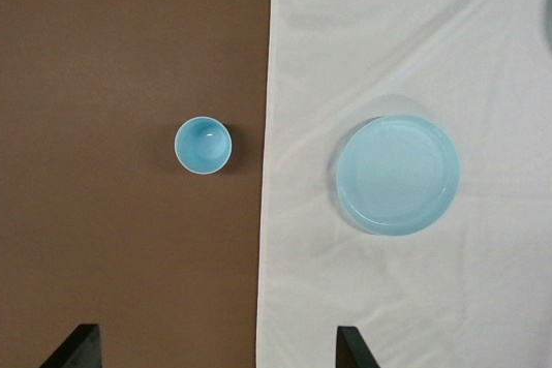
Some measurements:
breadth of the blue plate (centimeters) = 19
